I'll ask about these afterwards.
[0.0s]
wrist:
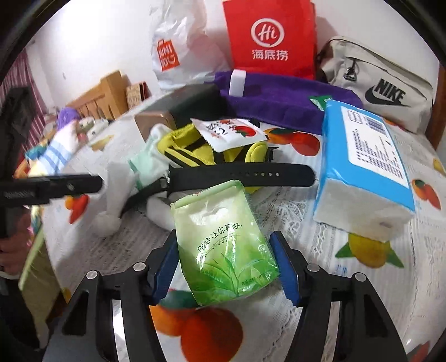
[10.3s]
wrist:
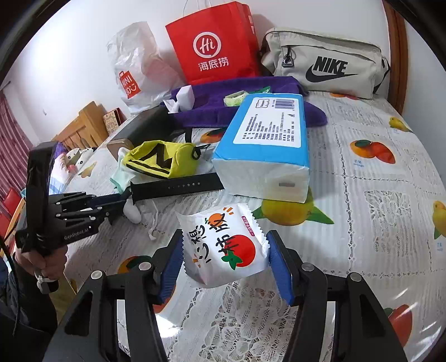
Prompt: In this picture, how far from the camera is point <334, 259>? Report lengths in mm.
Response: 118 mm

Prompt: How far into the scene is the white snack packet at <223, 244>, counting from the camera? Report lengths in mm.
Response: 109 mm

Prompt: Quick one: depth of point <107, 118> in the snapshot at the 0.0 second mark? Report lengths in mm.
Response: 945 mm

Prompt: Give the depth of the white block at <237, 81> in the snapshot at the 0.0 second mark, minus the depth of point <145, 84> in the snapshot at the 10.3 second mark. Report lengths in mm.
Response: -121 mm

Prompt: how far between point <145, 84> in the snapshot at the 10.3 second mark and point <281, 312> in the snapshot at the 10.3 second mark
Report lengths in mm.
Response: 606 mm

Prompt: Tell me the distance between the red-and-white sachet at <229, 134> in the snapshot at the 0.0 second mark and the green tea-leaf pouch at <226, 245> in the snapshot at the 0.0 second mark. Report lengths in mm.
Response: 103 mm

